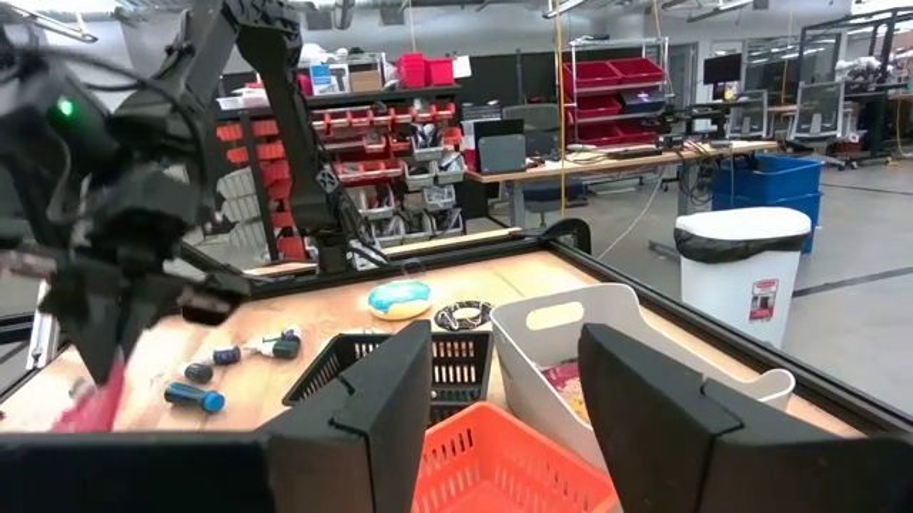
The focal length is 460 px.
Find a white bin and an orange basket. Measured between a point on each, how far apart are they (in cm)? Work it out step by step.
White bin: pixel (739, 271), depth ≈ 159.4 cm
Orange basket: pixel (495, 469), depth ≈ 29.5 cm
Offset across the image ≈ 95.1 cm
Depth offset = 159.4 - 29.5 = 129.9 cm
Distance = √(offset across the image² + depth offset²) = √(95.1² + 129.9²) = 161.0 cm
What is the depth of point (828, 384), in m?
0.364
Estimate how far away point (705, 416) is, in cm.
6.2
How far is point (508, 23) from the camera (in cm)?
448.2
